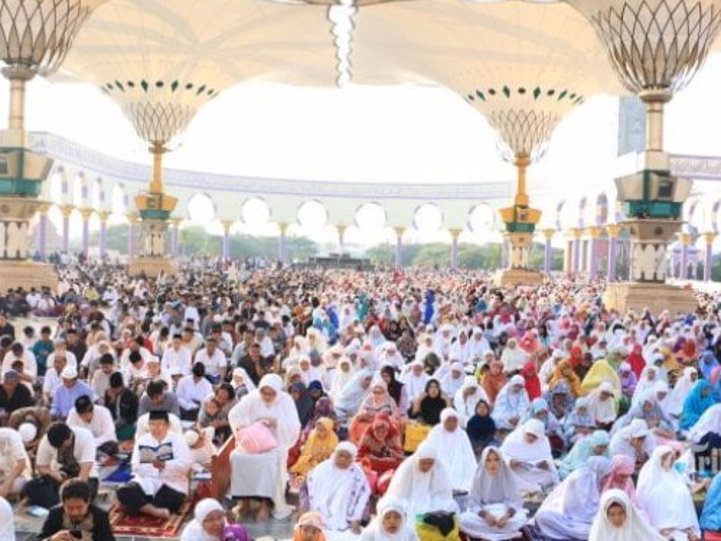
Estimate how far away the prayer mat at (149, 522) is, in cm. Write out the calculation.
Endpoints: (109, 514), (189, 510)
Actual size ≈ 36.1 cm
Apparent size = √((189 − 109)² + (514 − 510)²) = 80 px
Focal length ≈ 900 px
Distance = focal length × actual size / apparent size = 900 × 36.1 / 80 = 406.1 cm
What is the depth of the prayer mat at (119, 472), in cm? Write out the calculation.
Endpoints: (104, 482), (128, 463)
Actual size ≈ 16.9 cm
Apparent size = √((128 − 104)² + (482 − 463)²) = 31 px
Distance = focal length × actual size / apparent size = 900 × 16.9 / 31 = 490.6 cm
